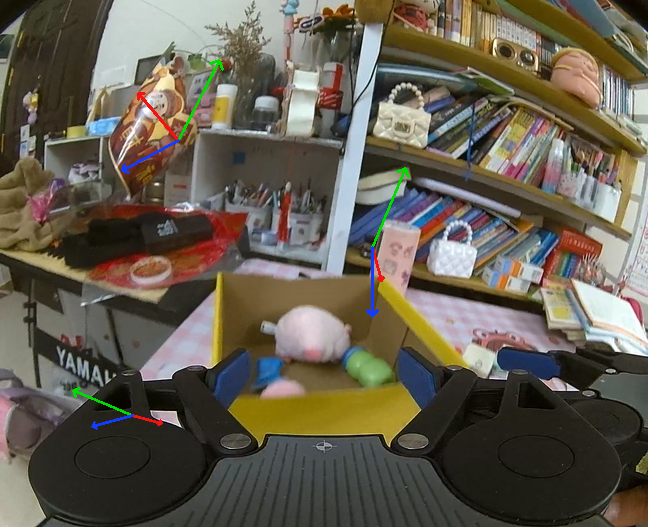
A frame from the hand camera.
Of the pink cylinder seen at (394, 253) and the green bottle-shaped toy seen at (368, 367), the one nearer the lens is the green bottle-shaped toy.
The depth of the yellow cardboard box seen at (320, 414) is 21.9 cm.
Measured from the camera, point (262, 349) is 41.8 cm away.
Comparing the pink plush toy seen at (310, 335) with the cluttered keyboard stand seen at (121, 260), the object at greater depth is the cluttered keyboard stand.
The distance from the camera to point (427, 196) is 72.2 cm.
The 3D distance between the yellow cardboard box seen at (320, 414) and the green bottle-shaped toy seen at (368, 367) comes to 16.6 cm.
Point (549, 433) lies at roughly 5.2 cm from the camera.
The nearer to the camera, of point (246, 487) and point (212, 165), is point (246, 487).
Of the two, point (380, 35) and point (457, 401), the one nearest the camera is point (457, 401).
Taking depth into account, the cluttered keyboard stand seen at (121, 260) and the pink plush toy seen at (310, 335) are 44.6 cm apart.
